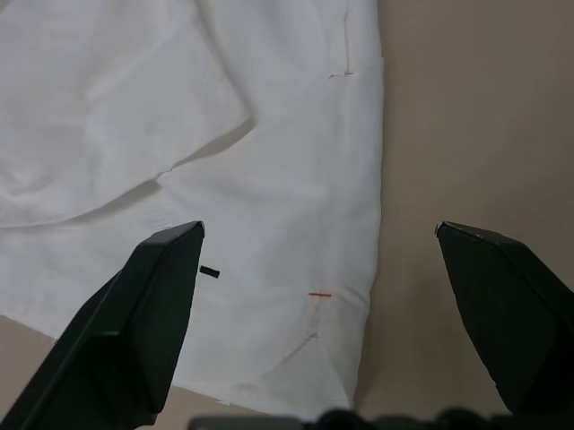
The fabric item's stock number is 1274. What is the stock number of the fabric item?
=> The fabric item's stock number is 1274.
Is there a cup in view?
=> No, there's no cup.
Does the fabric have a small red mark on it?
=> Yes, there is a short red mark near the lower right edge of the fabric.
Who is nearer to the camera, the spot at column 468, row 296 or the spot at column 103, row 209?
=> The spot at column 468, row 296 and the spot at column 103, row 209 differ in depth, and the closer of them is the spot at column 468, row 296.
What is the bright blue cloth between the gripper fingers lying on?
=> The cloth is white, on a plain beige surface.
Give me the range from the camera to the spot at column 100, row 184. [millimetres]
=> The spot at column 100, row 184 sits 203 millimeters from the camera.
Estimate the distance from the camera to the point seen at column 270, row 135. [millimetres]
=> The distance from the camera to the point seen at column 270, row 135 is 183 millimeters.
